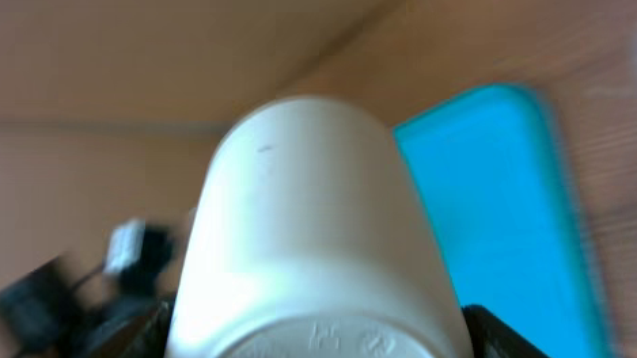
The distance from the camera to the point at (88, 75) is 579 mm.
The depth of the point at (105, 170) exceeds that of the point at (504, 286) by 461 mm.
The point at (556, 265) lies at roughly 362 mm from the camera.
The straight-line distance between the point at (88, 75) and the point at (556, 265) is 584 mm.
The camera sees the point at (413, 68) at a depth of 490 mm.
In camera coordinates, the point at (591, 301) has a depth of 344 mm.
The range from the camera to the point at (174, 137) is 954 mm.
